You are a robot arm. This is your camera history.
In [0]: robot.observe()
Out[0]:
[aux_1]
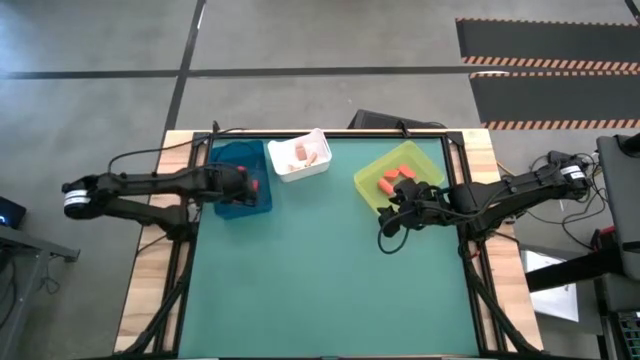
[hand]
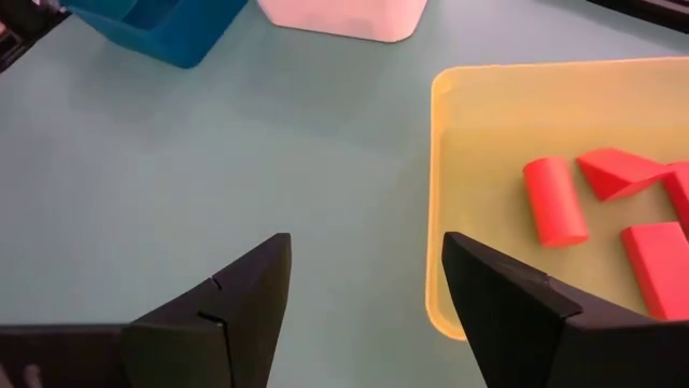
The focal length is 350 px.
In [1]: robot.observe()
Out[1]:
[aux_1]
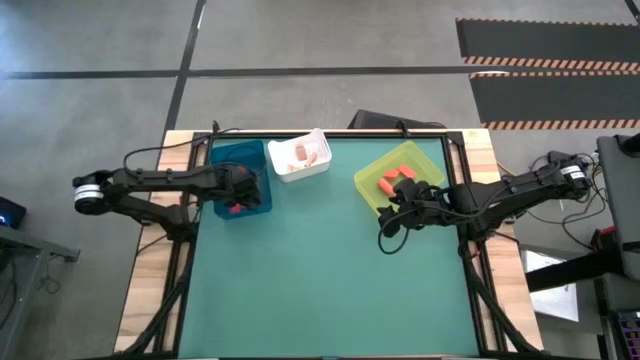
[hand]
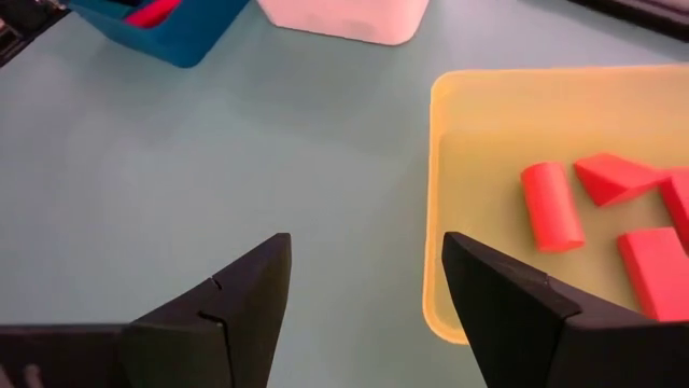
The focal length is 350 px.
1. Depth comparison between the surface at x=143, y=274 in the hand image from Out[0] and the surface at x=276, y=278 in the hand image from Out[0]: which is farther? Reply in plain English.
Of the surface at x=143, y=274 in the hand image from Out[0] and the surface at x=276, y=278 in the hand image from Out[0], the one sitting further away is the surface at x=143, y=274 in the hand image from Out[0].
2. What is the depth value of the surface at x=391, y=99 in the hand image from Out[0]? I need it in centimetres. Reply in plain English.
The camera is separated from the surface at x=391, y=99 in the hand image from Out[0] by 33.9cm.
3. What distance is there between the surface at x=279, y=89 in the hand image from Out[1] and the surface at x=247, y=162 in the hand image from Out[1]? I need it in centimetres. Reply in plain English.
As the crow flies, the surface at x=279, y=89 in the hand image from Out[1] to the surface at x=247, y=162 in the hand image from Out[1] is 8.7cm.
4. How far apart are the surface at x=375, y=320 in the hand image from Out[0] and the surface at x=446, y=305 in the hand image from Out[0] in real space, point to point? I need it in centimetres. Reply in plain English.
The surface at x=375, y=320 in the hand image from Out[0] and the surface at x=446, y=305 in the hand image from Out[0] sit about 5.4cm from each other.
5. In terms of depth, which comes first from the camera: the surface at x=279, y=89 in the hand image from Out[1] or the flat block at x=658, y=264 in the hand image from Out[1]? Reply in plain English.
Comparing the surface at x=279, y=89 in the hand image from Out[1] with the flat block at x=658, y=264 in the hand image from Out[1], the nearer to the camera is the flat block at x=658, y=264 in the hand image from Out[1].
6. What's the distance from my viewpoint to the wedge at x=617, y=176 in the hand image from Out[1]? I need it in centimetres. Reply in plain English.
Looking through the camera, the wedge at x=617, y=176 in the hand image from Out[1] is about 24.9cm away.
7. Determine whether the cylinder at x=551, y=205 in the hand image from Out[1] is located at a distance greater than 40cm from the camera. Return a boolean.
false
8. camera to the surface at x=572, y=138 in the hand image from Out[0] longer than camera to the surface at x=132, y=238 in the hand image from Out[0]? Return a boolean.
false
